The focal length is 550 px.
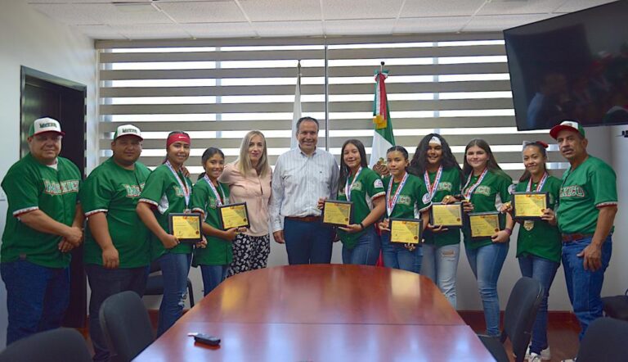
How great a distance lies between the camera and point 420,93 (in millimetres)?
5652

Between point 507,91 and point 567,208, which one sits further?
point 507,91

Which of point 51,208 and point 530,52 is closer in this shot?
point 51,208

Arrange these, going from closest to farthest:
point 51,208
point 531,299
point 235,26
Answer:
point 531,299, point 51,208, point 235,26

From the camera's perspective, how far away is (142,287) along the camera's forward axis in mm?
3779

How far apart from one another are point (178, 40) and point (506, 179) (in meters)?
3.59

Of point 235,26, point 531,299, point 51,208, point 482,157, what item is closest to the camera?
point 531,299

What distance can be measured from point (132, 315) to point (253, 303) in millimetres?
521

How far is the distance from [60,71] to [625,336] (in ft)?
16.0

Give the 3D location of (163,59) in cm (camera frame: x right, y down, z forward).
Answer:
(-157, -127, 577)

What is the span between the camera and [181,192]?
152 inches

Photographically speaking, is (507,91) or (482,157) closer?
(482,157)

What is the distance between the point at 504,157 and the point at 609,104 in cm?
166

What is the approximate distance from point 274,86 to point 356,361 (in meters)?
4.34

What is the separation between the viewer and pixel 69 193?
3.57 m

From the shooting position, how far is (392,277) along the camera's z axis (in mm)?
3102

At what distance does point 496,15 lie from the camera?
16.5ft

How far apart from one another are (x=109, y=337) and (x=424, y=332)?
1.16 metres

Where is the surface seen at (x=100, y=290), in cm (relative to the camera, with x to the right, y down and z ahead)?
(-138, 71, 357)

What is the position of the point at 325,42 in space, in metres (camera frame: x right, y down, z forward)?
(0.11, -1.43, 5.71)

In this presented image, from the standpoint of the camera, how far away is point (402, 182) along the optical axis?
4.20m

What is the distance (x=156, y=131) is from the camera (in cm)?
575

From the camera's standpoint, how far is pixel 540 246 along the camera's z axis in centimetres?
383
